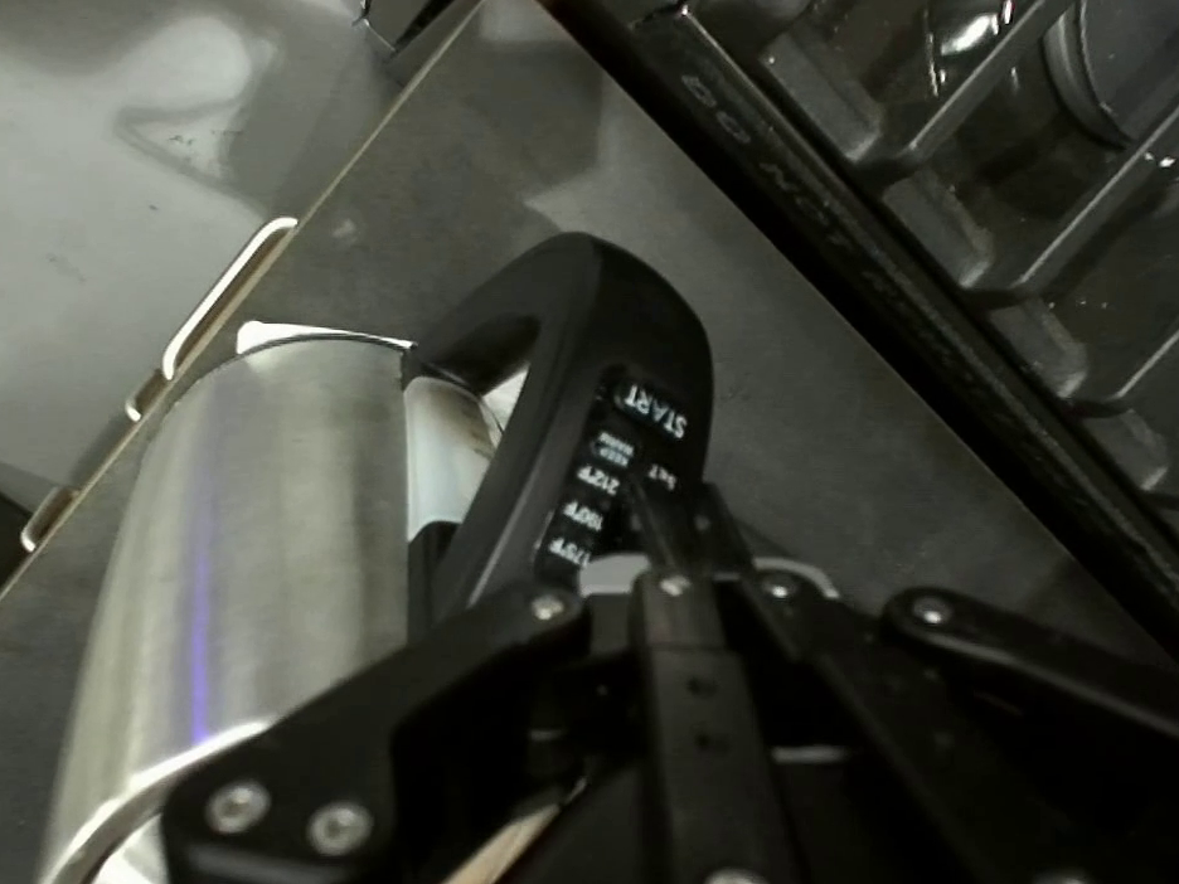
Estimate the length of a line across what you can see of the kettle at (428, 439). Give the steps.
Real size: about 16.0 cm
Opposite edges: (70, 720), (649, 268)
Size in the image = sqrt((649 - 70)^2 + (720 - 268)^2) = 735 px
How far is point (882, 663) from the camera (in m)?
0.102
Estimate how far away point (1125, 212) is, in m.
0.360
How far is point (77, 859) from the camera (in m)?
0.157
